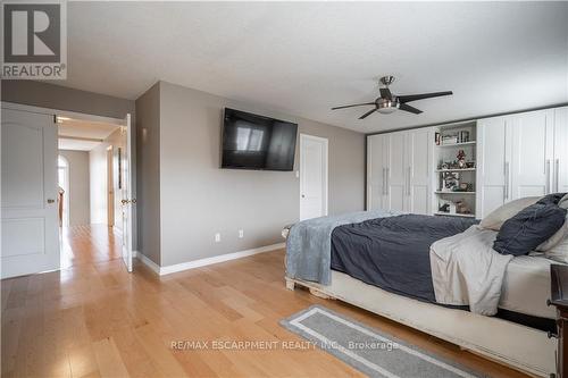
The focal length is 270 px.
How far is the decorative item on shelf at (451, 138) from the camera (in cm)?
510.9
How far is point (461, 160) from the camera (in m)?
5.004
